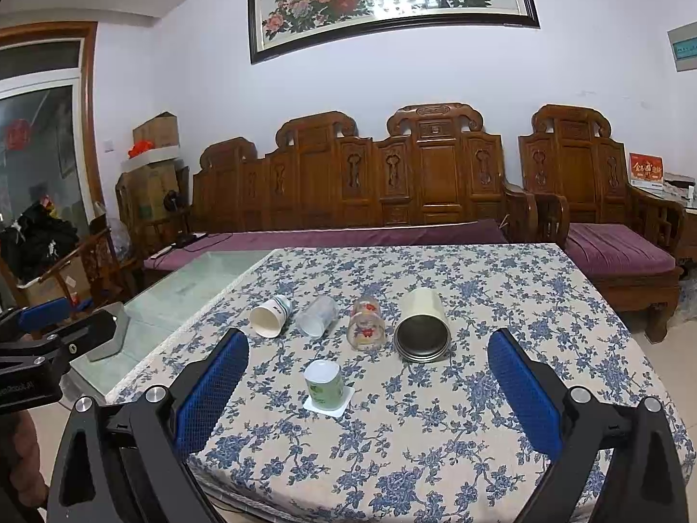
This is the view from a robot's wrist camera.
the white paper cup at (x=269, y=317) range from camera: 55.2cm
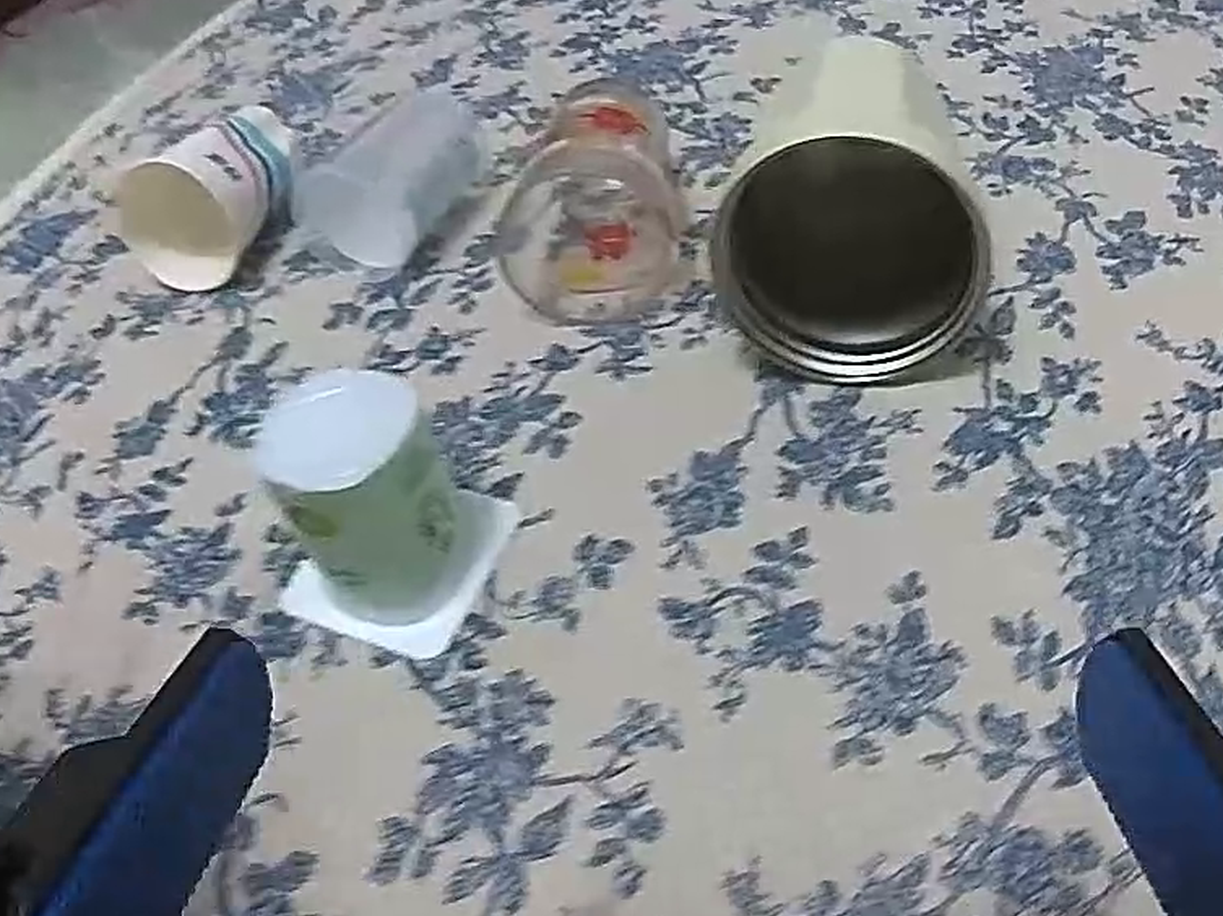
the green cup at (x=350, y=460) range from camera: 25.3cm
